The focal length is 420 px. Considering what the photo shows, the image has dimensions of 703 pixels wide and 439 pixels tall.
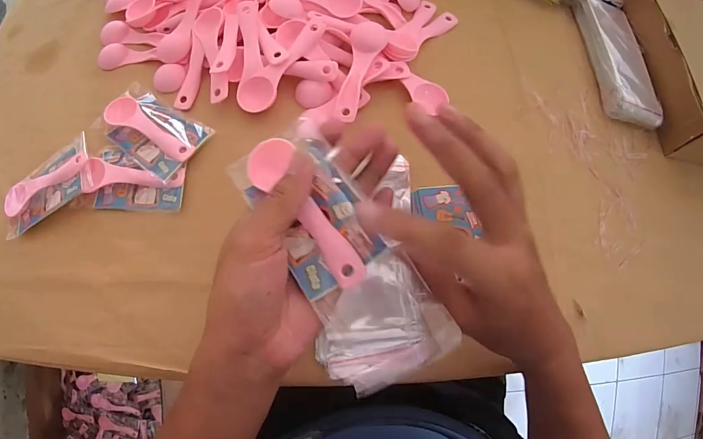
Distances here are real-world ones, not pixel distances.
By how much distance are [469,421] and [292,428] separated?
230 millimetres

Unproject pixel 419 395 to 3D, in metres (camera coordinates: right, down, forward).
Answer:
(0.088, 0.208, 0.465)

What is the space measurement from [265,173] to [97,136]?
0.705ft

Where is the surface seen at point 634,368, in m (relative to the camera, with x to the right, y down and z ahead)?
(1.152, 0.528, 1.277)

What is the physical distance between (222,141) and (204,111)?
0.039 m

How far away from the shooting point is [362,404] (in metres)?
0.459

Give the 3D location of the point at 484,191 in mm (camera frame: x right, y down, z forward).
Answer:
(75, -17, 223)

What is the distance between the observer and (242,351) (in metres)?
0.233

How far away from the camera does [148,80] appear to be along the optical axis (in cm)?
37.9

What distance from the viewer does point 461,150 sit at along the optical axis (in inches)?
8.64

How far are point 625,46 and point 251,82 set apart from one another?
47.9 centimetres

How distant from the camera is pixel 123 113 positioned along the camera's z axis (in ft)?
1.178

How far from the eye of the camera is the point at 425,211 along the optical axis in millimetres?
366

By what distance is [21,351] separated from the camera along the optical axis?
0.924ft

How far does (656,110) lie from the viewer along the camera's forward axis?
40.4 cm

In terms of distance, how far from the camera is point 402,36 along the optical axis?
1.288 ft
